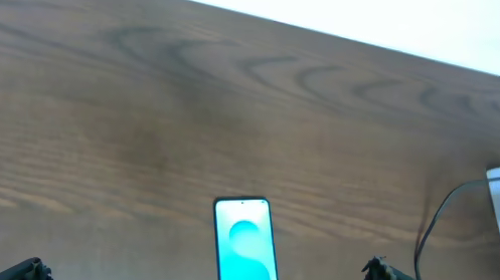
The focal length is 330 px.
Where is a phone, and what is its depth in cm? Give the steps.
Location: (245, 256)
Edges: (217, 265), (275, 260)
Size in pixels = √((275 - 217)² + (265 - 260)²) = 58 px
Real size ≈ 7.7 cm
Depth = focal length · real size / size in pixels = 330 · 7.7 / 58 = 43.8 cm
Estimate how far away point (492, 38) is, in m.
0.56
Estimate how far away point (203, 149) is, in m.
0.45
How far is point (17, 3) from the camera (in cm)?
44.6
